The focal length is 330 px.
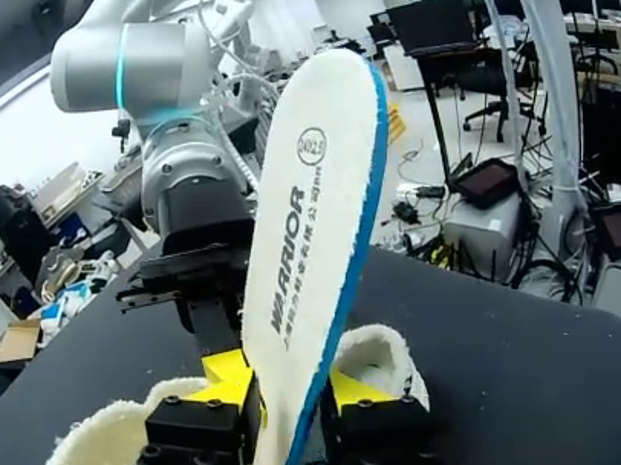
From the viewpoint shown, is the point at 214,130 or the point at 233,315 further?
the point at 214,130

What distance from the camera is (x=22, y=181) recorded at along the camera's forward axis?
2881 mm

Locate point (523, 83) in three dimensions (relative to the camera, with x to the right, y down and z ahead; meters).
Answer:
(1.405, -0.999, 1.617)

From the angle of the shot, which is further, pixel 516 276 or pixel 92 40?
pixel 516 276

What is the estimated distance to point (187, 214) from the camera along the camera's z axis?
0.20m

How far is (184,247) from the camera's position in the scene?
7.61 inches

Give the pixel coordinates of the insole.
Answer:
(311, 231)

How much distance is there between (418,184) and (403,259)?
1720 millimetres

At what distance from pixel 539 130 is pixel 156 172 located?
2446 mm

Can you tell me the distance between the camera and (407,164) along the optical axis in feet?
7.04

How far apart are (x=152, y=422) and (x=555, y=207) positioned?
1121mm

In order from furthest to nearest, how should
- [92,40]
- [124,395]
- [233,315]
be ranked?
[124,395], [92,40], [233,315]

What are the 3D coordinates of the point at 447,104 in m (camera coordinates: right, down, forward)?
(1.392, -1.307, 2.895)

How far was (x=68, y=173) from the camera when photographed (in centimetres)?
330.5

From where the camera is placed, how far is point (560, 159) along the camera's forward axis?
70.0 centimetres

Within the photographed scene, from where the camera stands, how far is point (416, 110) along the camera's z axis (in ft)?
9.89

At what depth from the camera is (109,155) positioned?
3.73 m

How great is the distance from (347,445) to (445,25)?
1.49 metres
